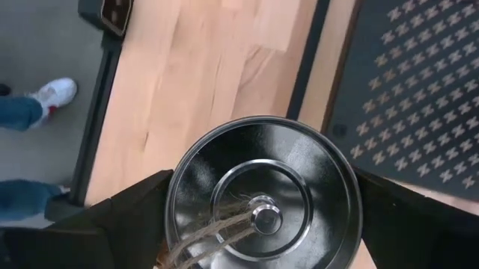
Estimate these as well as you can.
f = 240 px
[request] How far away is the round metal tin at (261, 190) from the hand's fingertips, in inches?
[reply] That's about 0.5 in.
